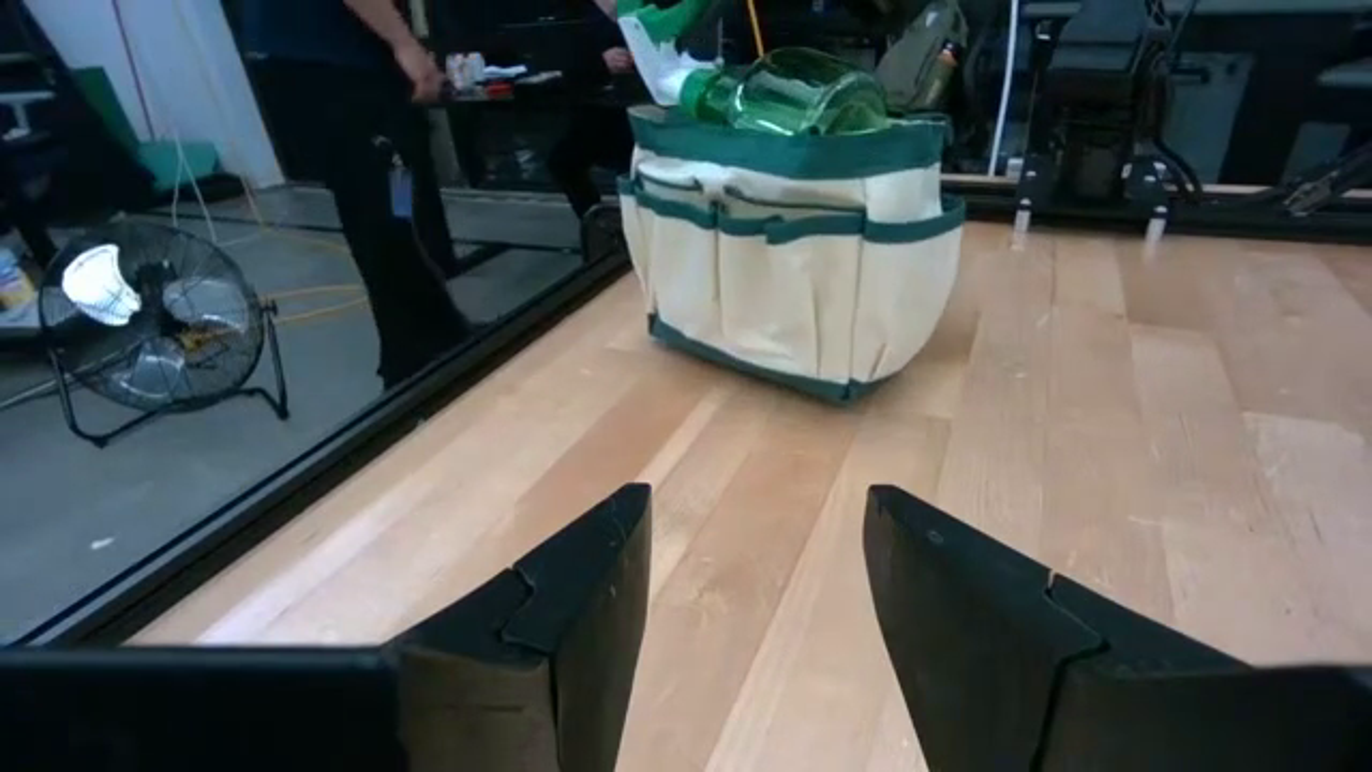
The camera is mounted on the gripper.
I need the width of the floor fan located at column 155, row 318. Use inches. 24.4
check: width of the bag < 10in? Yep.
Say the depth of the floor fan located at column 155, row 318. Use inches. 72.2
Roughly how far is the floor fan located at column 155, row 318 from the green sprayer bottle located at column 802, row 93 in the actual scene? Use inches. 82.5
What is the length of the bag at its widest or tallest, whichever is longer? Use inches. 7.5
